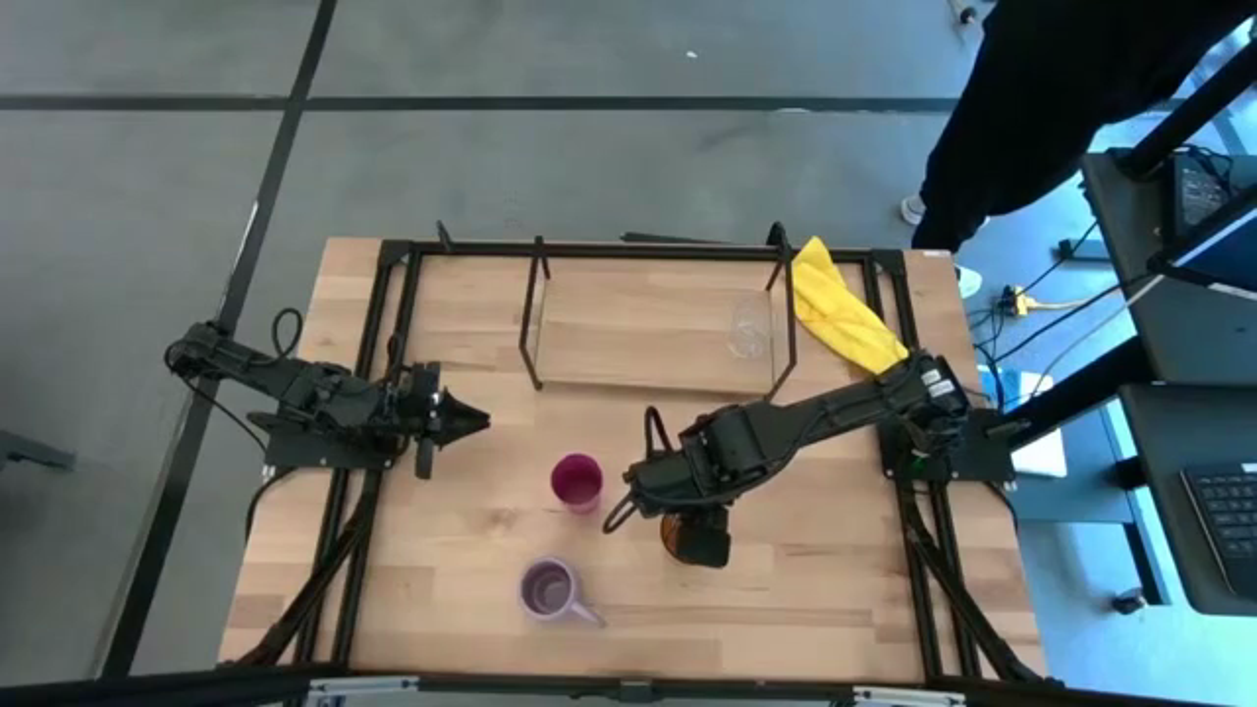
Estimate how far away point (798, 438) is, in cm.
61.0
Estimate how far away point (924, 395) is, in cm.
62.5
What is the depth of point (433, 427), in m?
0.86
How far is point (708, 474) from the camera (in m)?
0.64
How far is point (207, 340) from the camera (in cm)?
87.7
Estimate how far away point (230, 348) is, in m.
0.87
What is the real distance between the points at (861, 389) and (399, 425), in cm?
60.1
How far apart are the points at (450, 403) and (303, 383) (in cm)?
19.3
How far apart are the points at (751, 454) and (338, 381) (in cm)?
51.8
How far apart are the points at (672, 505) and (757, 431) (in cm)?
12.7
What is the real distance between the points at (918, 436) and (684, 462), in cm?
44.2
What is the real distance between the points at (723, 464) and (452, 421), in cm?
44.1
